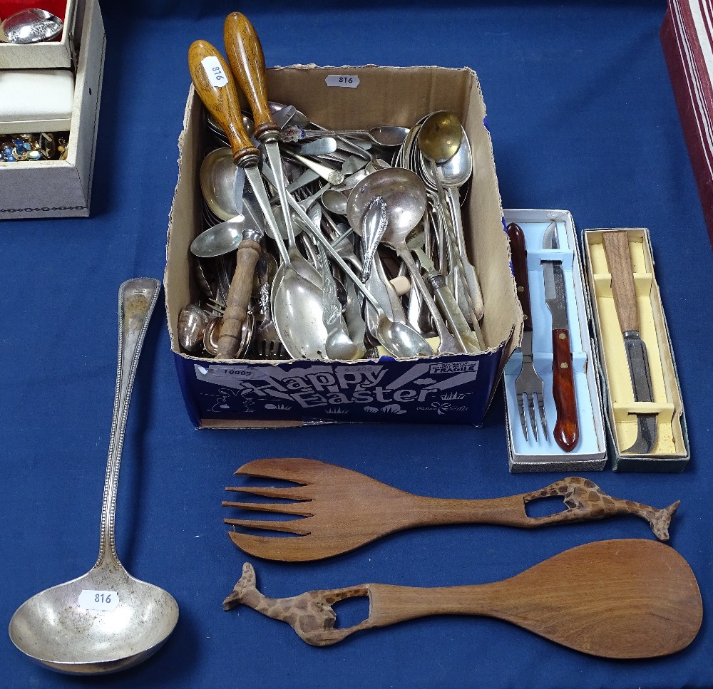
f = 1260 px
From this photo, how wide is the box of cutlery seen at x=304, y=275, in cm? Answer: Roughly 23.6cm
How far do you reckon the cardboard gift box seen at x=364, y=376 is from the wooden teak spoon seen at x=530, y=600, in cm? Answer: Roughly 17.3cm
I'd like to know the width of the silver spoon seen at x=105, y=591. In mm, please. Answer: Roughly 88mm
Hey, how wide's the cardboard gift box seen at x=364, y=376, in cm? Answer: Roughly 24.0cm
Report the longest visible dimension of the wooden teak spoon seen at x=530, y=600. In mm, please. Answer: Roughly 295mm
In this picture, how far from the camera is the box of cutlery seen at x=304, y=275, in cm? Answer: Roughly 86.1cm
